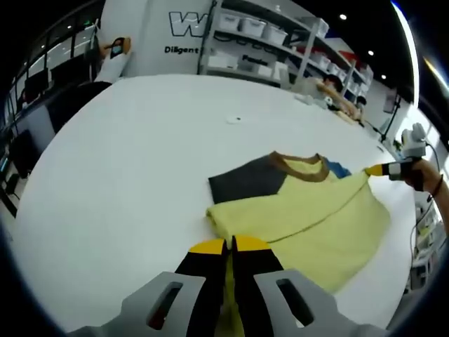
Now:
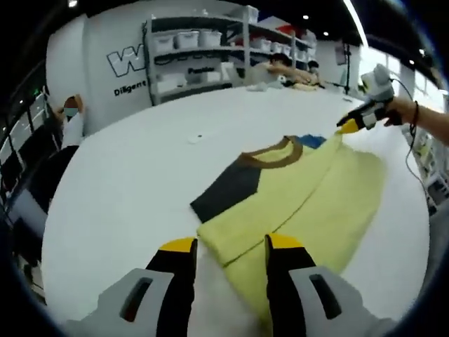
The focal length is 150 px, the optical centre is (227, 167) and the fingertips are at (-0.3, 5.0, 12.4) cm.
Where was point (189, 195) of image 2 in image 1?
[210, 170]
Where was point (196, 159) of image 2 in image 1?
[228, 138]
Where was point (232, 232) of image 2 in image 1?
[242, 223]
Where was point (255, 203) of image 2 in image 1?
[272, 205]
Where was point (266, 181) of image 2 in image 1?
[288, 188]
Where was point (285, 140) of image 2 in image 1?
[316, 157]
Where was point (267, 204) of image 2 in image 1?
[283, 210]
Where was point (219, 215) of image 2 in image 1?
[235, 201]
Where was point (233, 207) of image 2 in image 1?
[250, 199]
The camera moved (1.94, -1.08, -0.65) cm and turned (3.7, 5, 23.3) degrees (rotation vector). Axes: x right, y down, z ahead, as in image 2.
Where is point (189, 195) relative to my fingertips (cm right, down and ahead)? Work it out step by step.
Same point in image 1: (210, 170)
Lens distortion: too large to triangulate
Depth by eye: about 20.2 cm
Right of the camera: about -5.4 cm
Down from the camera: about 3.9 cm
Offset = (right, down, depth) - fingertips = (-5.4, 3.9, 20.2) - (-0.3, 5.0, 12.4) = (-5.1, -1.1, 7.8) cm
Between the fingers? no
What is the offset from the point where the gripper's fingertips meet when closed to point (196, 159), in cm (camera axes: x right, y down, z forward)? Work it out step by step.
Same point in image 1: (228, 138)
Lens distortion: small
Corrected for the turn = (228, 138) rotated by (-3.7, -5, -23.3) degrees = (206, 152)
Parallax in x = 206 - 196 = 10 px
Pixels from centre = 206 - 227 = -21 px
Depth = (focal length * move right - pixels from centre * move ahead) / parallax = (150 * 1.94 - (-21) * (-0.65)) / 10 = (291 - 13.65) / 10 = 277.35 / 10 = 27.7 cm
Right of the camera: about -5.9 cm
Down from the camera: about -1.7 cm
Offset = (right, down, depth) - fingertips = (-5.9, -1.7, 27.7) - (-0.3, 5.0, 12.4) = (-5.6, -6.7, 15.3) cm
Between the fingers? no
